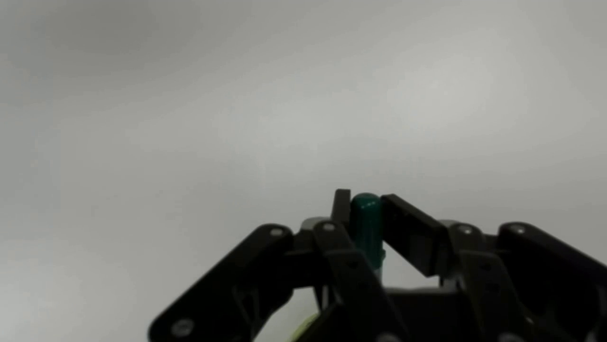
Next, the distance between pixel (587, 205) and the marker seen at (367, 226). 29.1 centimeters
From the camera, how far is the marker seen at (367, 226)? 15.6 centimeters
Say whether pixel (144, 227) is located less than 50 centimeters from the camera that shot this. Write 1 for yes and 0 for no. 1
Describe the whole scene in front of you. Your black jointed gripper reaches in from the bottom of the view, with a dark teal, rounded-tip object between its fingers. Behind it is a plain, blurry pale grey surface that fills most of the picture. A bit of something yellow-green shows at the bottom edge, partly hidden by the gripper.
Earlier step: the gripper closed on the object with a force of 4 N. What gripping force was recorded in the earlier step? 4 N
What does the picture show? Your black gripper is holding a teal-green object that looks like a marker over a plain grey-white surface.
